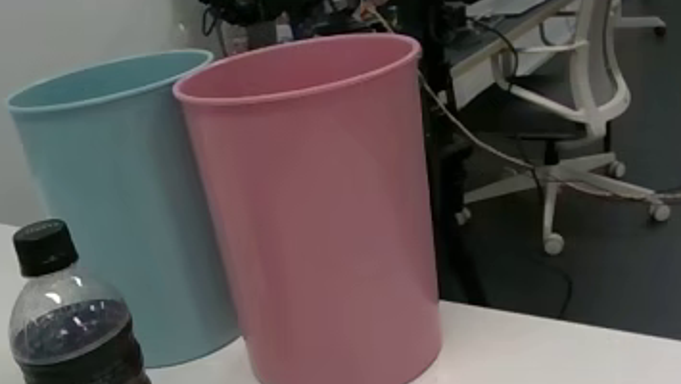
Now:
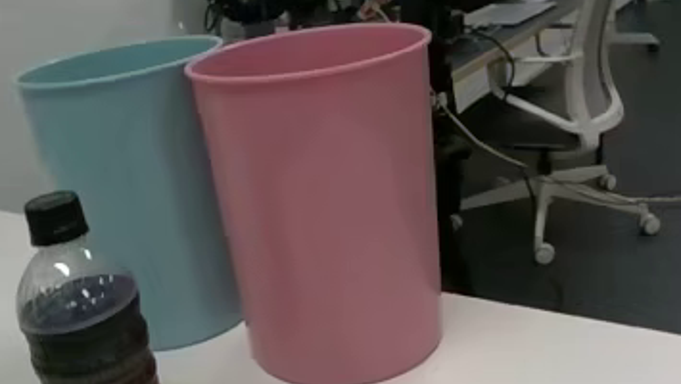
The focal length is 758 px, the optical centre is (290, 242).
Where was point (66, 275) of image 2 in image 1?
[57, 303]
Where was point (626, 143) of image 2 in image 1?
[634, 128]
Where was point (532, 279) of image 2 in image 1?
[541, 271]
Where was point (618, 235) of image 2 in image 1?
[628, 223]
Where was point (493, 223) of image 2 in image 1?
[502, 214]
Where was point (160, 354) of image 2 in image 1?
[157, 373]
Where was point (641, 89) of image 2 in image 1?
[648, 73]
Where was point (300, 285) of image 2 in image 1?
[294, 302]
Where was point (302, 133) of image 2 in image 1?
[290, 153]
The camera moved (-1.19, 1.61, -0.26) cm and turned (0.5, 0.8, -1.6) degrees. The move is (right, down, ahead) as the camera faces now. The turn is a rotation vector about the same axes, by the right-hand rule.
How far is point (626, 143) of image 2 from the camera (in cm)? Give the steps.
In image 1: (634, 128)
Lens distortion: small
Corrected for the turn = (634, 128) rotated by (-0.5, -0.8, 1.6) degrees = (624, 145)
Parallax in x = 624 − 626 = -2 px, too small to triangulate
Depth ≈ 324.2 cm
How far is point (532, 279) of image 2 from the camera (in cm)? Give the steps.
In image 1: (541, 271)
Lens distortion: small
Corrected for the turn = (541, 271) rotated by (-0.5, -0.8, 1.6) degrees = (528, 284)
Parallax in y = 284 − 279 = 5 px, too small to triangulate
Depth ≈ 229.0 cm
